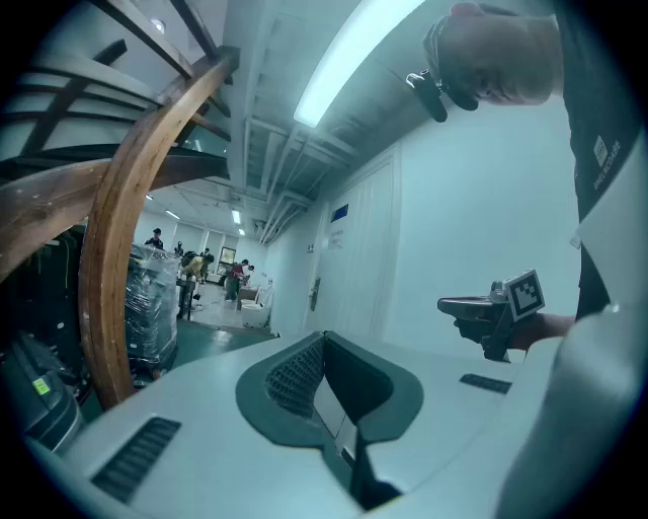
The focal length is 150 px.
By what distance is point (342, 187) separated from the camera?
4.554 feet

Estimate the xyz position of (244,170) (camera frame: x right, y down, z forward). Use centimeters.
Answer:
(-99.5, -113.0, 164.8)

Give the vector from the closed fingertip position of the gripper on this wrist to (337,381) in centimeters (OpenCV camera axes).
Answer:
(0.1, 2.4, -2.6)

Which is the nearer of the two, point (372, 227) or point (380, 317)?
point (380, 317)

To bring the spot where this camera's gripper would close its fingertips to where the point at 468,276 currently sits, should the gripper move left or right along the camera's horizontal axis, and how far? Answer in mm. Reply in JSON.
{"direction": "right", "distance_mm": 524}

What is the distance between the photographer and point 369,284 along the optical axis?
893mm

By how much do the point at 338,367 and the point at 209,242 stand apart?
3.96 m

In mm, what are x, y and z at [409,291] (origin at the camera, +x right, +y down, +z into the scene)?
(395, 141, 654)

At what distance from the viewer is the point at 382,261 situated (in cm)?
84.3

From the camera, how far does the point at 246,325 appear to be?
260.4 centimetres

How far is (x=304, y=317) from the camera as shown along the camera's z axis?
1.54 meters

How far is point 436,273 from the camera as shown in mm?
559

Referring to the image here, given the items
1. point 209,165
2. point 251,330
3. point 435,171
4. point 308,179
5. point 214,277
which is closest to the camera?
point 435,171

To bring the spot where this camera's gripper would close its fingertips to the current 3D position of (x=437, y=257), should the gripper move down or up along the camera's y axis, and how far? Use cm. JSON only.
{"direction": "up", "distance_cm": 6.6}

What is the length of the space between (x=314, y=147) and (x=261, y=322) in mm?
2922

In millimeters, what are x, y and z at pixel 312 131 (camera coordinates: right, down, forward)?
(-96, -1065, 1046)

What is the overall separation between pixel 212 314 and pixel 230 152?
2.73 m

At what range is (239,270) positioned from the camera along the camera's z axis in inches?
131.12

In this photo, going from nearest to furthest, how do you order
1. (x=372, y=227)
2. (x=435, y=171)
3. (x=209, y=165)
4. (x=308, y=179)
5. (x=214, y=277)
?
(x=435, y=171) < (x=372, y=227) < (x=209, y=165) < (x=308, y=179) < (x=214, y=277)

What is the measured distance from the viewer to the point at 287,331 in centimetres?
189.5

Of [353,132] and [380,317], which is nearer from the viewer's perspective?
[380,317]

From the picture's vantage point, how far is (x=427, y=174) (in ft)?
2.15

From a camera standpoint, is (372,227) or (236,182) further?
(236,182)

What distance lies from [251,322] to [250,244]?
1.77 metres

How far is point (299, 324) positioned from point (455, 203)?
1661mm

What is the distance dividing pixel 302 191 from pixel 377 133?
1.31 m

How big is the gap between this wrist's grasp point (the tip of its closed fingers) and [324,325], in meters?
1.20
